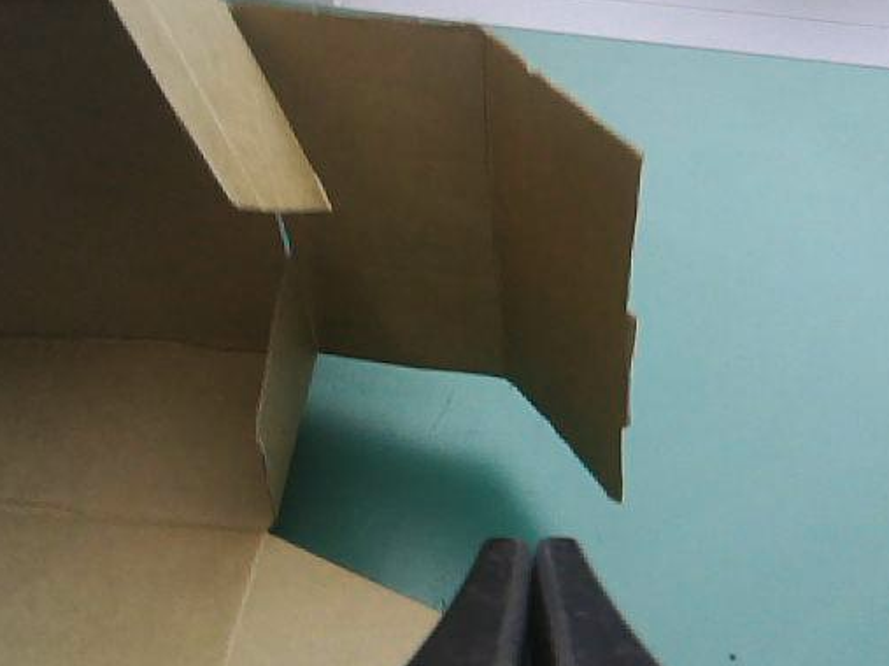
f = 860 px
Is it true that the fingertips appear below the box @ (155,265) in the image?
yes
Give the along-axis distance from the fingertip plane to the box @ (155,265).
29.2 centimetres
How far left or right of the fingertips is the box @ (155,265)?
17.2 centimetres left
